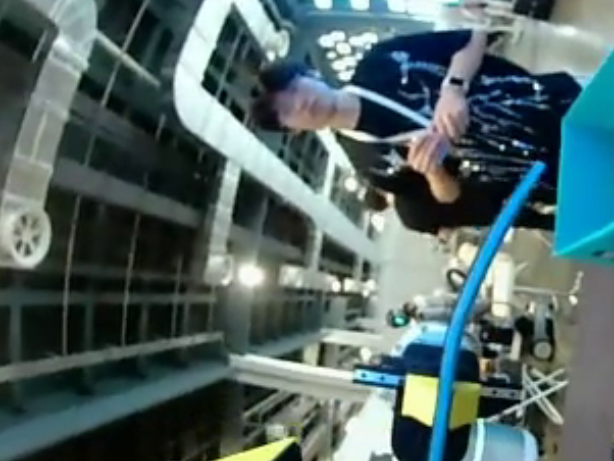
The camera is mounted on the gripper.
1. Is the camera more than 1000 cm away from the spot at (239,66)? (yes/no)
No
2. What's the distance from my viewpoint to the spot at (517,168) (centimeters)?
98.6 cm
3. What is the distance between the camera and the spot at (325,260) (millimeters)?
7505 mm
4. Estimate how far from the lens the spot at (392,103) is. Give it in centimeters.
108.3 cm
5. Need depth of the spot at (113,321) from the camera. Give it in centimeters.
502.8 cm
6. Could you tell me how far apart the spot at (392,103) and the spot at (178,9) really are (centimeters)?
442.5 cm
